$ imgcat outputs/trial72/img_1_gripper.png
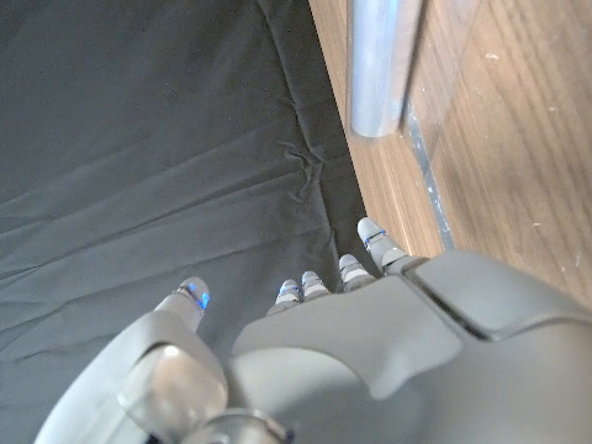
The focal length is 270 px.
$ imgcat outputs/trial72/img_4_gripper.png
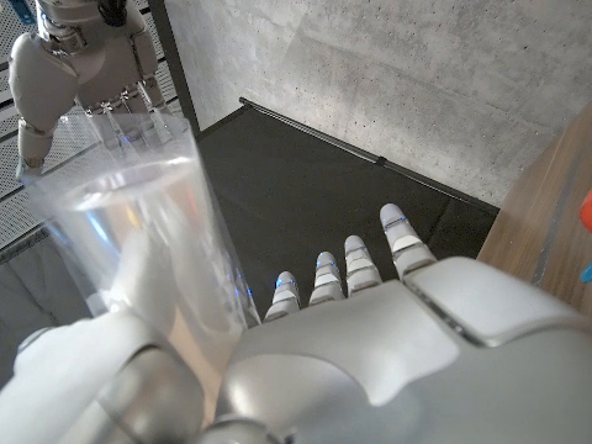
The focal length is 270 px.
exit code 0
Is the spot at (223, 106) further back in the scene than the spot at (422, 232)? yep
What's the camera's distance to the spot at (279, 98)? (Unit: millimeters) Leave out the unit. 1152
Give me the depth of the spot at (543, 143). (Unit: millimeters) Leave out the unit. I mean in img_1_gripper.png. 136
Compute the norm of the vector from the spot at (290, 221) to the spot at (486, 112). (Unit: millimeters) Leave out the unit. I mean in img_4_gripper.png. 546
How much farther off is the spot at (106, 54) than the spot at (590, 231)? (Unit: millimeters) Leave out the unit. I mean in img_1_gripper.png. 486
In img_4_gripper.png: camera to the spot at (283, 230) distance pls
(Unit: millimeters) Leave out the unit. 714
